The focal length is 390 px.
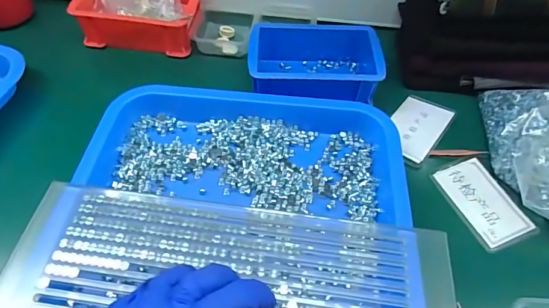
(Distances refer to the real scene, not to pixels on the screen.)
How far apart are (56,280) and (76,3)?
35.0cm

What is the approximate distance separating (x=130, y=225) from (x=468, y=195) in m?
0.320

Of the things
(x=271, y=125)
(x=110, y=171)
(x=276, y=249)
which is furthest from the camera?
(x=271, y=125)

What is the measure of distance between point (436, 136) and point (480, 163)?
0.051 m

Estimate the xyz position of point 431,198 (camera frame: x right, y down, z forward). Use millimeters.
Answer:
(160, 45, 394)

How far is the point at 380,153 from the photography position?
406 mm

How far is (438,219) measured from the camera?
383 millimetres

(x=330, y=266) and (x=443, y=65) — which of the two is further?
(x=443, y=65)

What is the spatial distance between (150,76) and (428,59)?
1.216 feet

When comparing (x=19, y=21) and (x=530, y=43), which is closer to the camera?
(x=530, y=43)

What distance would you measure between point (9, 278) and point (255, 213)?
197mm

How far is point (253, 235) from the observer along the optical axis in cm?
34.9

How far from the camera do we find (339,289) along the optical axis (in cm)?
32.3

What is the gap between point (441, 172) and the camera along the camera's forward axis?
403mm

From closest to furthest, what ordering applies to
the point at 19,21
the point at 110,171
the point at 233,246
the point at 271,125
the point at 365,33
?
1. the point at 233,246
2. the point at 110,171
3. the point at 271,125
4. the point at 365,33
5. the point at 19,21

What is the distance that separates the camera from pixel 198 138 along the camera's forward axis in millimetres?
420

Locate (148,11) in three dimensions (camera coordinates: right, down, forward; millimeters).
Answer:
(-163, -184, 501)

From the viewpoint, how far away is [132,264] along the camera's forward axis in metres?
0.297

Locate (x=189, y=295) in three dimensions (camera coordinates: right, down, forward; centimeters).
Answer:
(-4.8, 8.0, 21.8)

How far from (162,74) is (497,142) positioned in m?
0.436

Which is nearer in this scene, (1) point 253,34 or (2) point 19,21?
(1) point 253,34

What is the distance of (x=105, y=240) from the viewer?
0.307 m

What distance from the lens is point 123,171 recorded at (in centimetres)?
38.6
